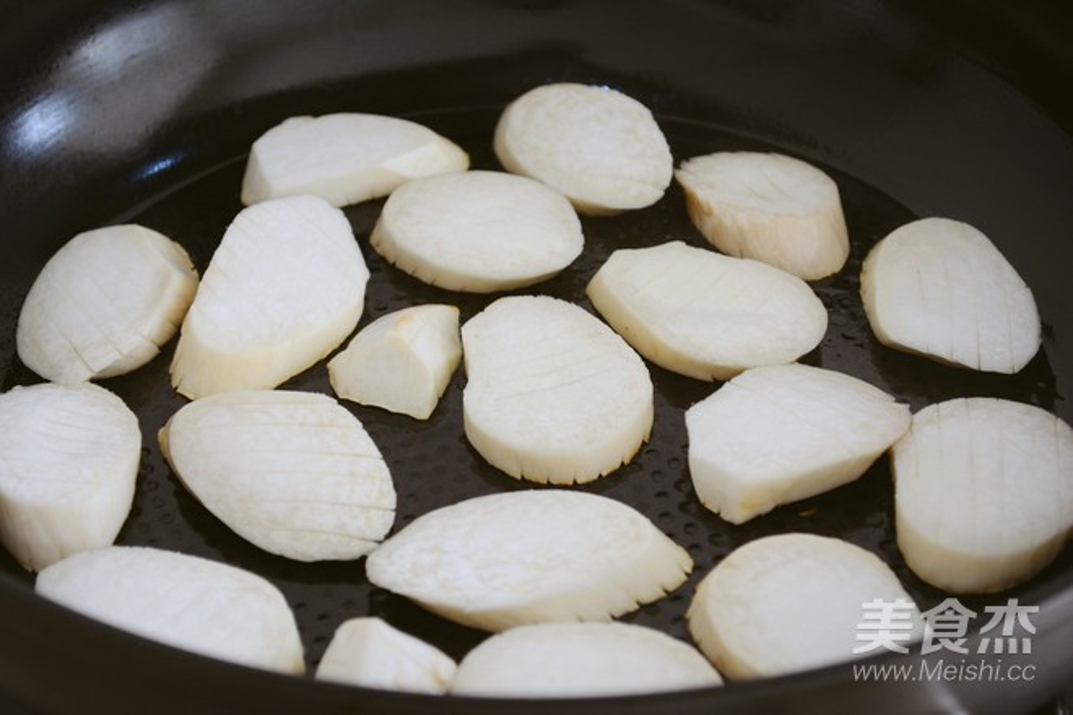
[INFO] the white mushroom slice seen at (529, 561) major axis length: 64 millimeters
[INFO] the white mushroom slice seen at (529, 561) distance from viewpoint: 403 millimeters
